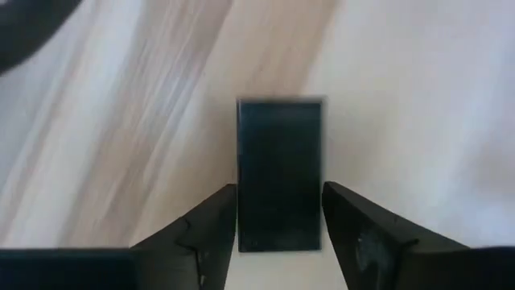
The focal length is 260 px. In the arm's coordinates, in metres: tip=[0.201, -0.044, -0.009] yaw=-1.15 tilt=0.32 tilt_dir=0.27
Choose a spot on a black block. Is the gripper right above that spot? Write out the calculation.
Black block: pixel (280, 173)
Going straight down, the gripper lands at: (283, 192)
Error right in the image ≈ -0.001 m
Error up in the image ≈ 0.009 m
Image right, in the arm's axes = (cos(yaw), sin(yaw)) = (cos(-1.15), sin(-1.15)) = (0.408, -0.913)
Image up, in the arm's axes = (-sin(yaw), cos(yaw)) = (0.913, 0.408)
Move = error right * image right + error up * image up = -0.001 * (0.408, -0.913) + 0.009 * (0.913, 0.408) = (0.008, 0.005) m
Goal = tip + move = (0.201, -0.044) + (0.008, 0.005) = (0.209, -0.039) m
Length of the move = sqrt(0.008^2 + 0.005^2) = 0.009 m
Lined up (within 0.02 m)? 0.009 < 0.02, so yes
